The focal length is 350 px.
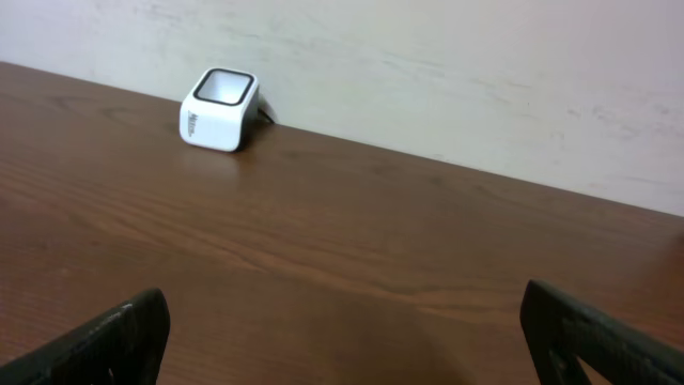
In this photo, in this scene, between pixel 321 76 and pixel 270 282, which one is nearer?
pixel 270 282

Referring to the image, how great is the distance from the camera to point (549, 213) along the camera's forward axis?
52.4 centimetres

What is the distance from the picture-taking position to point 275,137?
1.904 ft

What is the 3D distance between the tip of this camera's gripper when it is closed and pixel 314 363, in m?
0.187

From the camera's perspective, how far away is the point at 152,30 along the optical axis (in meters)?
0.582

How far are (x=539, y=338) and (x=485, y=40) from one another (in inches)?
20.92

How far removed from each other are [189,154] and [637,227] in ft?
2.256

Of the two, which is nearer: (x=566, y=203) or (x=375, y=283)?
(x=375, y=283)

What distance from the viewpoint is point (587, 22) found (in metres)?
0.489

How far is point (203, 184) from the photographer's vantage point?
16.80 inches

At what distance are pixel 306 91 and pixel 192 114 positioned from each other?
19.7cm

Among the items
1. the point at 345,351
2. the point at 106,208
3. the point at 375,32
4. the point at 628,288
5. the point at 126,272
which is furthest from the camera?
the point at 375,32

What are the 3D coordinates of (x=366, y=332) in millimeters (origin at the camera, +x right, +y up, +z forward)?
(23, -117, 288)

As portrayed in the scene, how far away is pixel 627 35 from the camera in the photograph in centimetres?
48.9

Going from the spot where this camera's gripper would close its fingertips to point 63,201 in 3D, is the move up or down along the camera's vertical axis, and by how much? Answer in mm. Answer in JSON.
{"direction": "up", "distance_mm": 24}

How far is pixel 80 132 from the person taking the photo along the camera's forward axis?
0.482 meters

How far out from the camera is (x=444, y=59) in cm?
53.8

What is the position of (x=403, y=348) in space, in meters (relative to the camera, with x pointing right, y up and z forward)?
(0.053, -0.128, 0.281)

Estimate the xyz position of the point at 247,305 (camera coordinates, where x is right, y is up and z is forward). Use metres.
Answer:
(-0.076, -0.095, 0.289)

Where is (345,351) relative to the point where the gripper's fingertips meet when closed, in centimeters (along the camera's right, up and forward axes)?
(0.6, -9.0, 17.4)

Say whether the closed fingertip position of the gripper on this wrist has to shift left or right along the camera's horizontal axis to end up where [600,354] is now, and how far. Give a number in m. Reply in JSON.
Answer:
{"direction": "right", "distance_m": 0.052}

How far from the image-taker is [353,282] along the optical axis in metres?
0.333

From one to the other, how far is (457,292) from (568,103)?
1.287 feet

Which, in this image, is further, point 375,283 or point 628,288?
point 628,288

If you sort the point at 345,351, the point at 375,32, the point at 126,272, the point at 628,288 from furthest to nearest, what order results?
the point at 375,32 > the point at 628,288 > the point at 126,272 > the point at 345,351

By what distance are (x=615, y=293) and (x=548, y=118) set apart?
28.8 centimetres

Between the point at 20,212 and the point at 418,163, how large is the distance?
0.520 m
